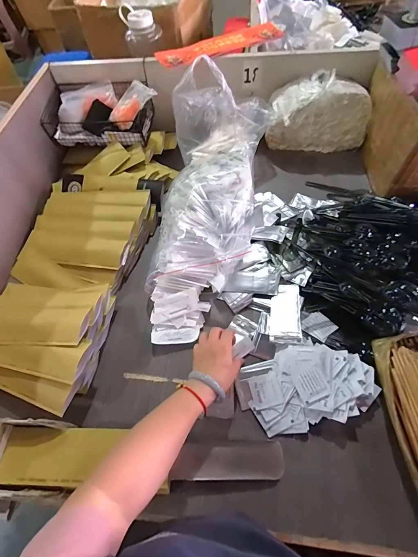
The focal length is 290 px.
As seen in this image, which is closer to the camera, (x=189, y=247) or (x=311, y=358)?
(x=311, y=358)

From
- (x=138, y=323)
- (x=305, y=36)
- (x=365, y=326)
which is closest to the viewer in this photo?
(x=365, y=326)

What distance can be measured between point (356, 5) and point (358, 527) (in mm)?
1758

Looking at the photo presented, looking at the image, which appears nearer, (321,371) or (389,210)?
(321,371)

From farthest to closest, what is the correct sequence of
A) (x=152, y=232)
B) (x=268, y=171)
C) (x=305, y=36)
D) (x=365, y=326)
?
(x=305, y=36), (x=268, y=171), (x=152, y=232), (x=365, y=326)

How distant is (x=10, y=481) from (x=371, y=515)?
55.7cm

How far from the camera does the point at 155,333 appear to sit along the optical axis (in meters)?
0.582

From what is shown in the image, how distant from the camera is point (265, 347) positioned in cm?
55.6

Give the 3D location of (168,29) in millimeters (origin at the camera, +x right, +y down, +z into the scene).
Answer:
(-115, -708, 831)

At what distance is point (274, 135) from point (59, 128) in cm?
60.2

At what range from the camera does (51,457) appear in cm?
47.9

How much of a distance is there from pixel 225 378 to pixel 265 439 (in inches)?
4.94

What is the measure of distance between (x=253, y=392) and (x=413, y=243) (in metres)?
0.389

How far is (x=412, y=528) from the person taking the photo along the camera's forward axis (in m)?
0.416

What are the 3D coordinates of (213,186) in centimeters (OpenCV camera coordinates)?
(1.0, -20.1, 63.9)

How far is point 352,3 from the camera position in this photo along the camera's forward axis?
1.239m

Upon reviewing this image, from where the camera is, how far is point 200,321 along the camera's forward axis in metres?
0.597

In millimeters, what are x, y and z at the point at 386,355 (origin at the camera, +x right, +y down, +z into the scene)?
(304, 131, 499)

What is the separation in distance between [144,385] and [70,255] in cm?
34.7

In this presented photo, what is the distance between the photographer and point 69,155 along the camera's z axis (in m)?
0.880

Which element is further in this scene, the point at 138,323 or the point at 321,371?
the point at 138,323

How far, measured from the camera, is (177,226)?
1.967 feet

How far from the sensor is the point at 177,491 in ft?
1.491
